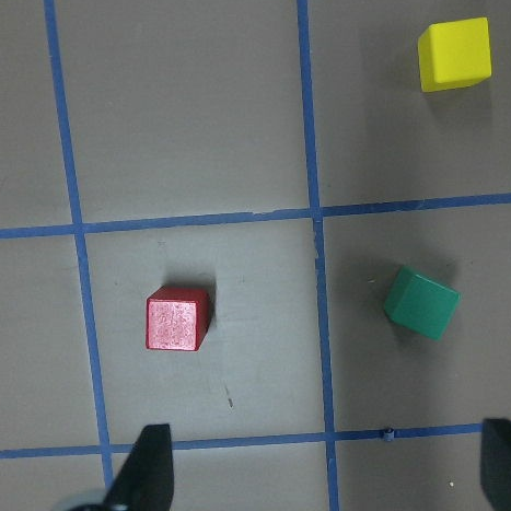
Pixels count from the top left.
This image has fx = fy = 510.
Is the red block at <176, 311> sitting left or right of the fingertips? I'd say left.
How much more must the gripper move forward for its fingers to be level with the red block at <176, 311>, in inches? Around 12.1 inches to go.
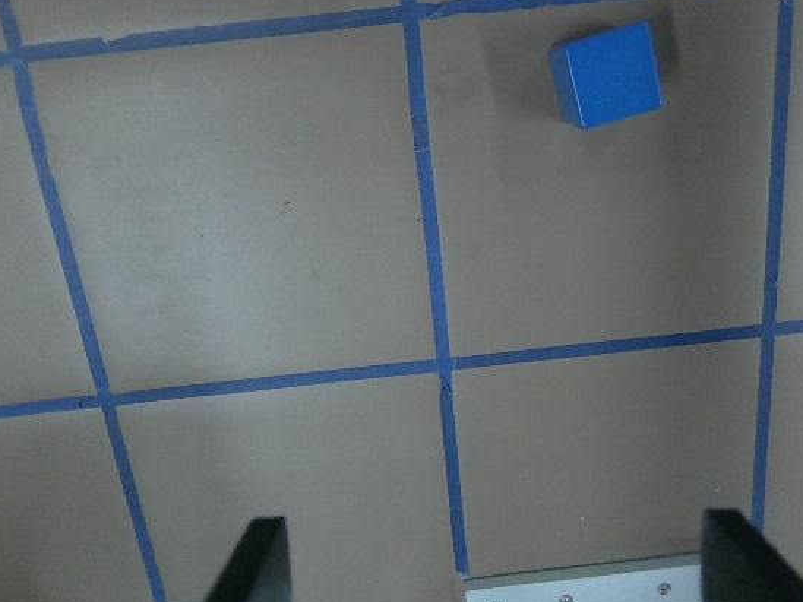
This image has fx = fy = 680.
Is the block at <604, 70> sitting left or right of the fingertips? I'd say right.
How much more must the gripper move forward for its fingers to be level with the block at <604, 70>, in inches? Around 9.8 inches to go.
